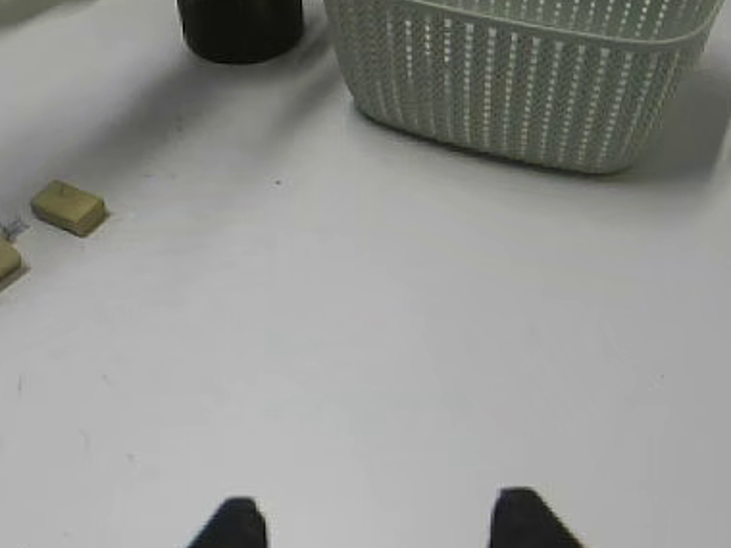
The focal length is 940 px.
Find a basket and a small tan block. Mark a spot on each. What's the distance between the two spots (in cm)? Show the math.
Basket: pixel (547, 54), depth ≈ 44.6 cm
Small tan block: pixel (68, 208), depth ≈ 48.6 cm
Gap across the image ≈ 24.8 cm
Depth gap = 48.6 − 44.6 = 4.0 cm
Straight-line distance = √(gap across the image² + depth gap²) = √(24.8² + 4.0²) = 25.1 cm
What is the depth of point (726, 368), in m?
0.420
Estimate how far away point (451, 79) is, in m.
0.483
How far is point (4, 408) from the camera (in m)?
0.418
